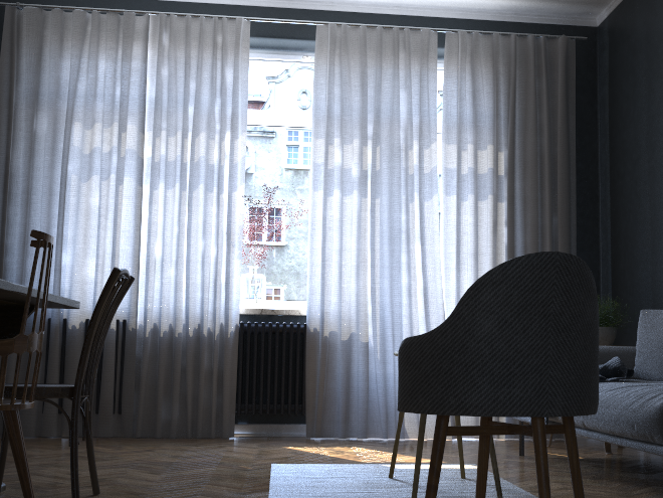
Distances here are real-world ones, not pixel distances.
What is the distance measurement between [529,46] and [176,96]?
2.44m

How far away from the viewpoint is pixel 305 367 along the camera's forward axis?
5830 millimetres

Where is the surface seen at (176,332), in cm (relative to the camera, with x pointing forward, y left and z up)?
(575, 98, -53)

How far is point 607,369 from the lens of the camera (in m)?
4.13

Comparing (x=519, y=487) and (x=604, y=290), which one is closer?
(x=519, y=487)

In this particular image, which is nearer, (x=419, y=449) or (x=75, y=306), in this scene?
(x=419, y=449)

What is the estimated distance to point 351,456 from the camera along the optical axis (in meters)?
4.72

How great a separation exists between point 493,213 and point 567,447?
345 cm

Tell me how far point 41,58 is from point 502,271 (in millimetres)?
4476

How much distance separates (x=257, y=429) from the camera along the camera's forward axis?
5.90m

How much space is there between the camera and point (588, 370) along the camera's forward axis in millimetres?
2527

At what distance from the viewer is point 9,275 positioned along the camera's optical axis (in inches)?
229

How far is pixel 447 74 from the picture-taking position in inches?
241

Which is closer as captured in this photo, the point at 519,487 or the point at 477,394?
the point at 477,394

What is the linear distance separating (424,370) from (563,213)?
3.76 metres

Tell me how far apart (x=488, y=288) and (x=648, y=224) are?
3327mm

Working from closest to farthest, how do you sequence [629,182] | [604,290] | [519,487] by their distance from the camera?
[519,487], [629,182], [604,290]

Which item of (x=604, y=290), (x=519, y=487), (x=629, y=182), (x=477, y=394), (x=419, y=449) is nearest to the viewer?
(x=477, y=394)

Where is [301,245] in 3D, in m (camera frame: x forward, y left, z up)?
(6.30, 0.21, 0.02)

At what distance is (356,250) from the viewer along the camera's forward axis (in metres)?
5.92

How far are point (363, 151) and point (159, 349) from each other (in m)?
1.85

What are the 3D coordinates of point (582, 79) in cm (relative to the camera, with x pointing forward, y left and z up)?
(635, -181, 122)

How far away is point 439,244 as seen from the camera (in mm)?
5952
